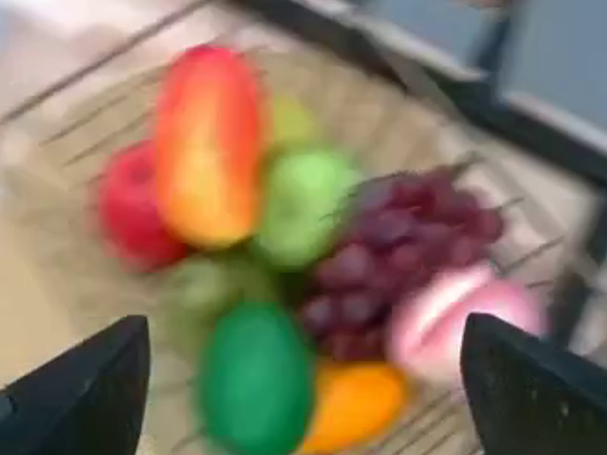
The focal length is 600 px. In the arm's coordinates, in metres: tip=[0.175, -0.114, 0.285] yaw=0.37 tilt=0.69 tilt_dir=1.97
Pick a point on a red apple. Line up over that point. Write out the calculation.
Red apple: pixel (131, 210)
Where the gripper would land: (281, 403)
Offset right in the image ~ -0.087 m
Offset up in the image ~ 0.111 m
Image right, in the arm's axes = (cos(yaw), sin(yaw)) = (cos(0.37), sin(0.37)) = (0.932, 0.362)
Image up, in the arm's axes = (-sin(yaw), cos(yaw)) = (-0.362, 0.932)
Move = offset right * image right + offset up * image up = -0.087 * (0.932, 0.362) + 0.111 * (-0.362, 0.932) = (-0.121, 0.072) m
Goal = tip + move = (0.175, -0.114) + (-0.121, 0.072) = (0.054, -0.042) m
Length of the move = sqrt((-0.121)**2 + 0.072**2) = 0.141 m
Already lined up (within 0.02 m)? 0.141 >= 0.02, so no
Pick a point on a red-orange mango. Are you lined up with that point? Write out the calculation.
Red-orange mango: pixel (206, 115)
Where the gripper would land: (281, 403)
Offset right in the image ~ -0.039 m
Offset up in the image ~ 0.147 m
Image right, in the arm's axes = (cos(yaw), sin(yaw)) = (cos(0.37), sin(0.37)) = (0.932, 0.362)
Image up, in the arm's axes = (-sin(yaw), cos(yaw)) = (-0.362, 0.932)
Move = offset right * image right + offset up * image up = -0.039 * (0.932, 0.362) + 0.147 * (-0.362, 0.932) = (-0.090, 0.123) m
Goal = tip + move = (0.175, -0.114) + (-0.090, 0.123) = (0.085, 0.009) m
Length of the move = sqrt((-0.090)**2 + 0.123**2) = 0.152 m
Lined up (within 0.02 m)? 0.152 >= 0.02, so no
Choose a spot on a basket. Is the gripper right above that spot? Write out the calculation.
Basket: pixel (34, 122)
Where the gripper would land: (281, 403)
Offset right in the image ~ -0.185 m
Offset up in the image ~ 0.212 m
Image right, in the arm's axes = (cos(yaw), sin(yaw)) = (cos(0.37), sin(0.37)) = (0.932, 0.362)
Image up, in the arm's axes = (-sin(yaw), cos(yaw)) = (-0.362, 0.932)
Move = offset right * image right + offset up * image up = -0.185 * (0.932, 0.362) + 0.212 * (-0.362, 0.932) = (-0.249, 0.131) m
Goal = tip + move = (0.175, -0.114) + (-0.249, 0.131) = (-0.074, 0.017) m
Length of the move = sqrt((-0.249)**2 + 0.131**2) = 0.281 m
Lined up (within 0.02 m)? 0.281 >= 0.02, so no
